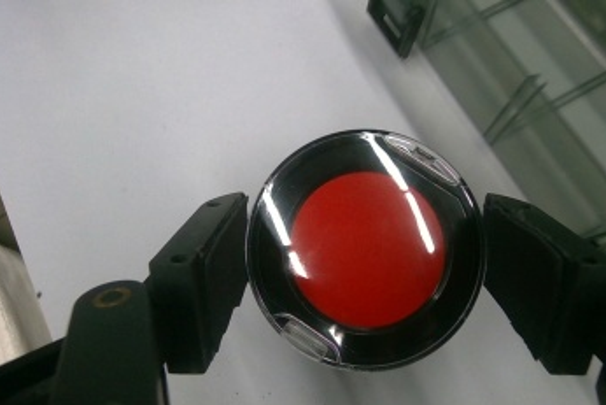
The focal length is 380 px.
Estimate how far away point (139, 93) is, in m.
0.158
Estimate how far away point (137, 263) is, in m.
0.141
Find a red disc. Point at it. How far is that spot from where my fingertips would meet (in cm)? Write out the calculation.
Where the fingertips would meet: pixel (364, 232), depth ~ 11.2 cm
Red disc: pixel (366, 256), depth ~ 8.4 cm
Forward = object depth - fingertip depth = 8.4 - 11.2 = -2.8 cm
Right of the fingertips ~ -0.2 cm
Down from the fingertips ~ 0.4 cm
Distance = sqrt(forward**2 + right**2 + down**2) = sqrt((-2.8)**2 + (-0.2)**2 + 0.4**2) = 2.8 cm
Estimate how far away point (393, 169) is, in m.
0.086
